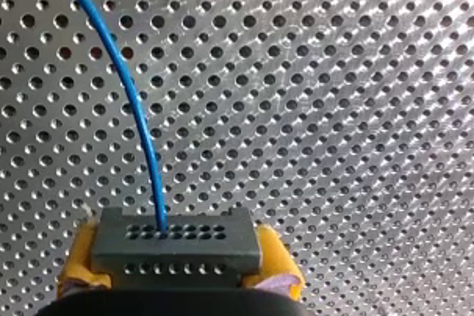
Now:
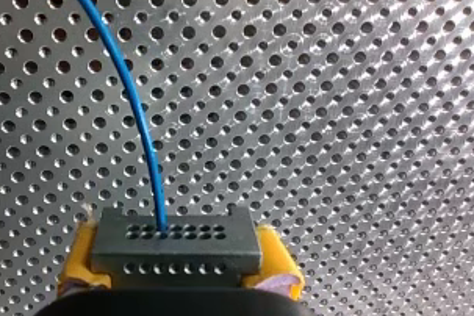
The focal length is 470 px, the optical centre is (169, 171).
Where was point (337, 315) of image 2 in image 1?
[328, 304]
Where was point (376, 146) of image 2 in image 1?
[371, 138]
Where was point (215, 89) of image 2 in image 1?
[213, 79]
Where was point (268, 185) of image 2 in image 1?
[263, 175]
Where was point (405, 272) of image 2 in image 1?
[396, 264]
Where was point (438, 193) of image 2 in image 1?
[431, 186]
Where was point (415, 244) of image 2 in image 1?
[407, 236]
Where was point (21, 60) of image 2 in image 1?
[22, 45]
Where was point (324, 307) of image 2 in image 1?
[316, 296]
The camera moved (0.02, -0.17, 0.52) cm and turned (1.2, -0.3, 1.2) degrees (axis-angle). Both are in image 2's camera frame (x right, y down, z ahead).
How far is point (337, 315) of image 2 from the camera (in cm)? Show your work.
In image 1: (328, 304)
Lens distortion: small
With the camera's turn undone = (328, 304) rotated by (-1.2, 0.3, -1.2) degrees = (335, 312)
Disparity in y = 312 − 315 = -3 px, too small to triangulate
Estimated depth ≈ 46.8 cm
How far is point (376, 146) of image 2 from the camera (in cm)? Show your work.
In image 1: (371, 138)
Lens distortion: small
With the camera's turn undone = (371, 138) rotated by (-1.2, 0.3, -1.2) degrees = (373, 144)
Disparity in x = 373 − 376 = -3 px, too small to triangulate
Estimated depth ≈ 37.0 cm
